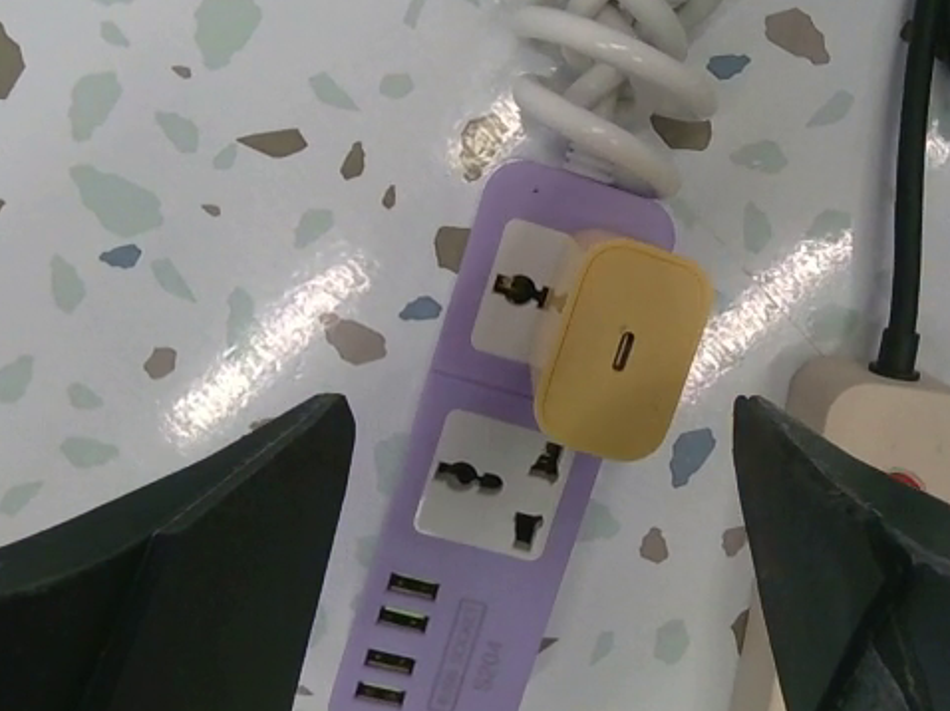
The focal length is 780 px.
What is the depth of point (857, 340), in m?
0.228
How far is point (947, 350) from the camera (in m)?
0.230
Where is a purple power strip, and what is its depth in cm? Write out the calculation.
Pixel: (481, 594)
Edges: (411, 439), (588, 498)
Size in the image = √((588 − 411)² + (498 − 439)²) = 187 px
Real size ≈ 4.7 cm
Distance from the camera = focal length × real size ÷ size in the image = 780 × 4.7 ÷ 187 = 19.6 cm
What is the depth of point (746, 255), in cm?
22.4
